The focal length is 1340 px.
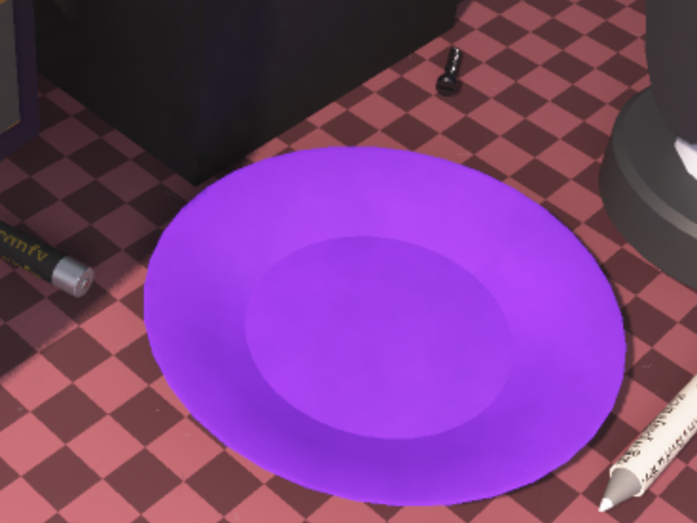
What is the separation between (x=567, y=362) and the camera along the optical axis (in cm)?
56.4

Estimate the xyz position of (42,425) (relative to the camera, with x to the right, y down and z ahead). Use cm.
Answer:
(-12.1, 6.5, 52.4)

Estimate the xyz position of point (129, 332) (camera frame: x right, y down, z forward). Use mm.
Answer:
(-93, 30, 563)

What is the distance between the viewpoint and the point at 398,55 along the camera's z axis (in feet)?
2.353

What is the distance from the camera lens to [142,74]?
2.019 ft

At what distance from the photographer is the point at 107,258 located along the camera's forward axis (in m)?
0.592

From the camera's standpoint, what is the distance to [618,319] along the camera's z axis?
1.882 feet

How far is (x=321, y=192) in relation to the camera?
2.035 feet

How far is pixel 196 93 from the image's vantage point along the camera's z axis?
594mm

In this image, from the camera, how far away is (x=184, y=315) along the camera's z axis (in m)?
0.554

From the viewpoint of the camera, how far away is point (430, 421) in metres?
0.545

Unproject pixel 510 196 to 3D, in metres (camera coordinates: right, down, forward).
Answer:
(0.075, -0.030, 0.622)
